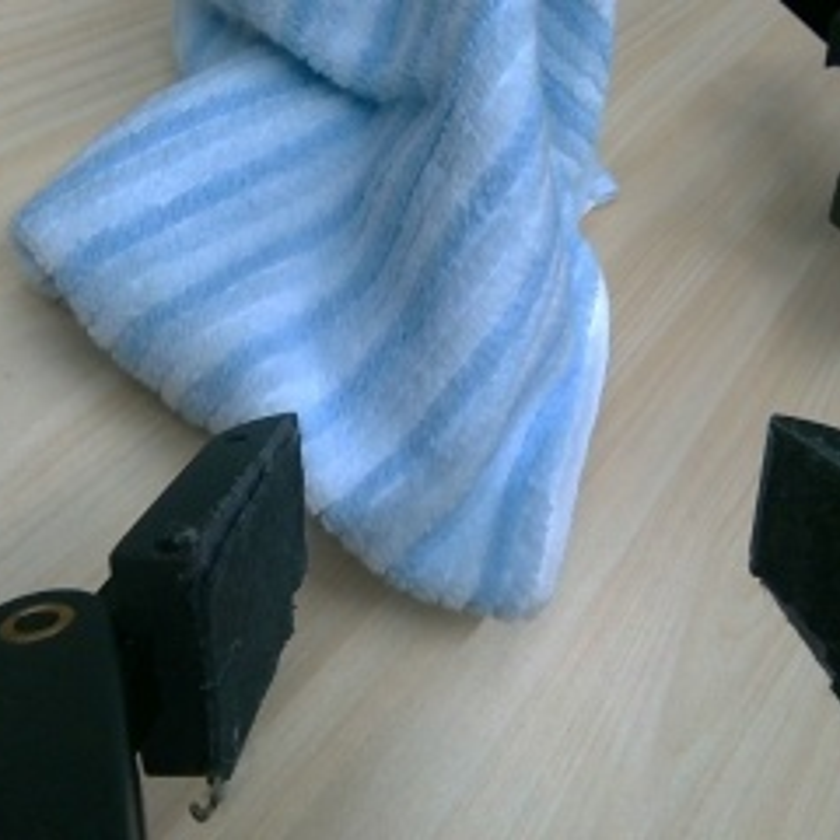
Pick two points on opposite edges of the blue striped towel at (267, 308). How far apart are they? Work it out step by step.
Real size: about 12.4 cm
Edge pixels: (75, 308), (603, 308)
Size in pixels = 603 - 75 = 528 px
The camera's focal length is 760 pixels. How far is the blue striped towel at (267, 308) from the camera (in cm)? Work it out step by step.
Distance from the camera = focal length * real size / size in pixels = 760 * 12.4 / 528 = 17.8 cm
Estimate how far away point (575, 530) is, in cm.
20.5
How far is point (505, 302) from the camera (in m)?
0.153
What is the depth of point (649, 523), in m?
0.216
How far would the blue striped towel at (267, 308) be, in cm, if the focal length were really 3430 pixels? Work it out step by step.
Distance from the camera = focal length * real size / size in pixels = 3430 * 12.4 / 528 = 80.6 cm
